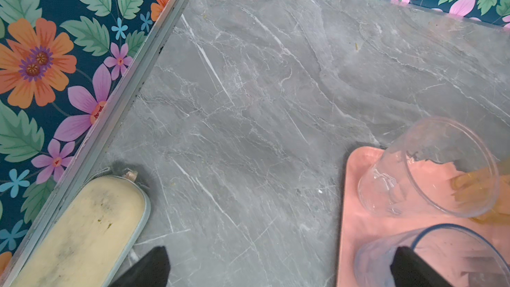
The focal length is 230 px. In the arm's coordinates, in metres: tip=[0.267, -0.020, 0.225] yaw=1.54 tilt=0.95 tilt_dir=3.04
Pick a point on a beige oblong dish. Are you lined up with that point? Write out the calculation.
Beige oblong dish: pixel (73, 264)
Spot straight below the gripper: (268, 257)
Gap right in the image ≈ -0.190 m
Gap up in the image ≈ -0.006 m
Image right, in the arm's axes = (cos(yaw), sin(yaw)) = (cos(1.54), sin(1.54)) = (0.031, 1.000)
Image up, in the arm's axes = (-sin(yaw), cos(yaw)) = (-1.000, 0.031)
Move = gap right × image right + gap up × image up = -0.190 × (0.031, 1.000) + (-0.006) × (-1.000, 0.031) = (0.000, -0.190) m
New position = tip + move = (0.267, -0.020) + (0.000, -0.190) = (0.267, -0.210) m
Length of the move = √(0.000² + (-0.190)²) = 0.190 m
Lined up (within 0.02 m)? 0.190 ≥ 0.02, so no
